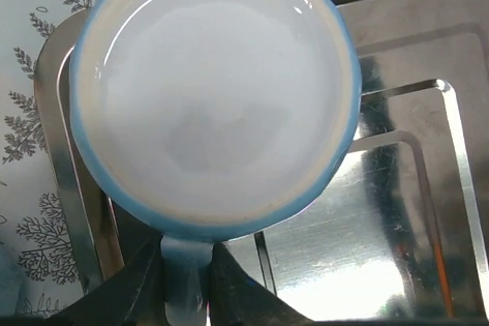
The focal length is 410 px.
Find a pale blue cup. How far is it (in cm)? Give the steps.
Pixel: (215, 78)
Endpoints: (89, 17), (304, 207)
Apparent size = √((304 − 89)² + (207 − 17)²) = 287 px
Real size ≈ 7.7 cm
Depth = focal length × real size / apparent size = 410 × 7.7 / 287 = 11.0 cm
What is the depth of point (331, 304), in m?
0.200
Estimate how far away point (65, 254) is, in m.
0.197
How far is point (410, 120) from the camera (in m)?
0.197
